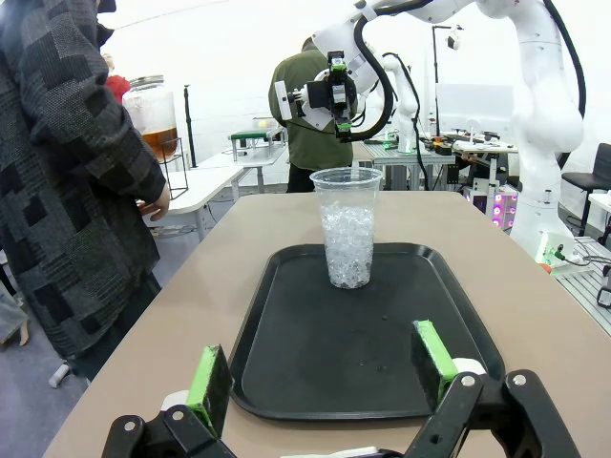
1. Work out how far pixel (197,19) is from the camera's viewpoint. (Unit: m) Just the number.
2.990
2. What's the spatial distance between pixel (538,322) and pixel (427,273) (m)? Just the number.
0.179
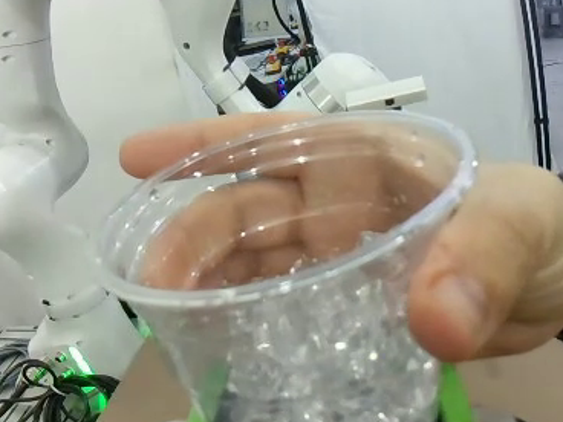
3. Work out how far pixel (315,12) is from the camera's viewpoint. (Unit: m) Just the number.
2.087
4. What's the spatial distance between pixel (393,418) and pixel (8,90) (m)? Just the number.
0.668
